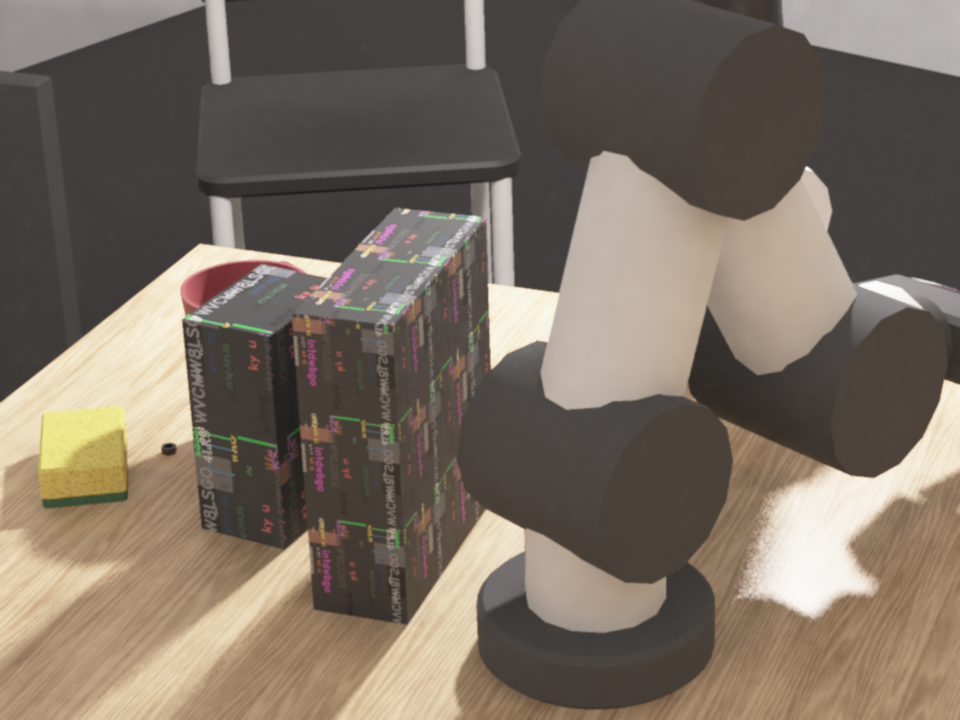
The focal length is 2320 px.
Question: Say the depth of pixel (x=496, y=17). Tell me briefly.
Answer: 5.18 meters.

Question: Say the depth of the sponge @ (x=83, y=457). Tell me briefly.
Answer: 1.53 meters.

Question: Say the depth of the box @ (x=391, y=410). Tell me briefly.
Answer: 1.32 meters.

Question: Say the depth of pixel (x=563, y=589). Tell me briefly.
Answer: 1.30 meters.

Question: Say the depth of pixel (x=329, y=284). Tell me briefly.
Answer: 1.35 meters.

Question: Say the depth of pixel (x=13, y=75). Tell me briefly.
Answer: 2.95 meters.

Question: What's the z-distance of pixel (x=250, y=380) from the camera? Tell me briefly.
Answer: It's about 1.42 meters away.

